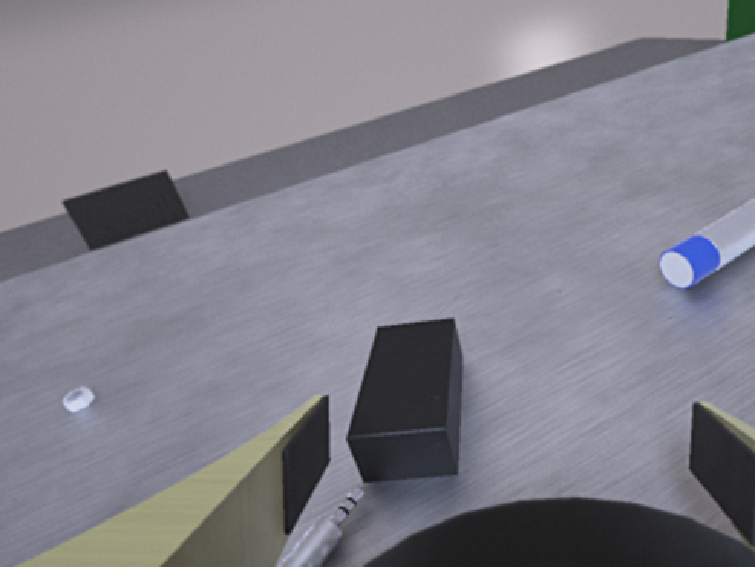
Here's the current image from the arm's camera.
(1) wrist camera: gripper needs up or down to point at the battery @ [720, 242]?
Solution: Up.
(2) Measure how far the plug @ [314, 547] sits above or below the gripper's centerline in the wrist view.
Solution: 3.8 cm down.
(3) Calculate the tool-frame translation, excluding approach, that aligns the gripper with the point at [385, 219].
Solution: 6.7 cm left, then 4.7 cm up.
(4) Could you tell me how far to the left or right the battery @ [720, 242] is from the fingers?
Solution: 9.8 cm right.
